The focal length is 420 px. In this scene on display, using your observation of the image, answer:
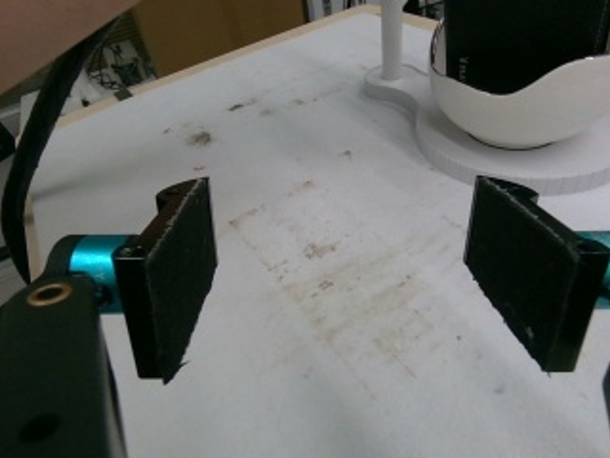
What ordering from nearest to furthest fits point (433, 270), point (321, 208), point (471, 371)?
point (471, 371) → point (433, 270) → point (321, 208)

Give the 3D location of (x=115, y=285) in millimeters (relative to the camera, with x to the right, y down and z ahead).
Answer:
(-37, 11, 80)

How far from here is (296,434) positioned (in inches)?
7.76

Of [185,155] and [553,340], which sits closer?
[553,340]

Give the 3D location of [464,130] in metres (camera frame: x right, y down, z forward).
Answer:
(0.130, -0.080, 0.335)

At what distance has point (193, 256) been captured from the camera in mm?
96

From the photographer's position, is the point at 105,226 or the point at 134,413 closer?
the point at 134,413

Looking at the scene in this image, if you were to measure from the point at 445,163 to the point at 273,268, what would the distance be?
15.5 centimetres

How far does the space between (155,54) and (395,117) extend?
169.6 cm

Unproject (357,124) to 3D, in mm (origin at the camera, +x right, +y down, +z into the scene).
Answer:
(50, -99, 395)

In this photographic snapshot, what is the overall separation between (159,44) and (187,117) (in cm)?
153.3

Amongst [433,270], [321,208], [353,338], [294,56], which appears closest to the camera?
[353,338]

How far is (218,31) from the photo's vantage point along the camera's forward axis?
1797mm

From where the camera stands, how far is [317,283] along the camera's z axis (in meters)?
0.262

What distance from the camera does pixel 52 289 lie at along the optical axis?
0.235 feet

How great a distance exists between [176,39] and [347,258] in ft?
5.910

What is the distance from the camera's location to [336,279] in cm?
26.1

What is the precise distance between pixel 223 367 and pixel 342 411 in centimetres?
7.0

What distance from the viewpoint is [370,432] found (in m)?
0.192

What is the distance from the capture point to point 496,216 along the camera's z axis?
0.098 m

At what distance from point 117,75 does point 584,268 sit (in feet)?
8.151

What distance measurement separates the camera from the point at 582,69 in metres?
0.234

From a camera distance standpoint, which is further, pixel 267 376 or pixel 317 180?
pixel 317 180
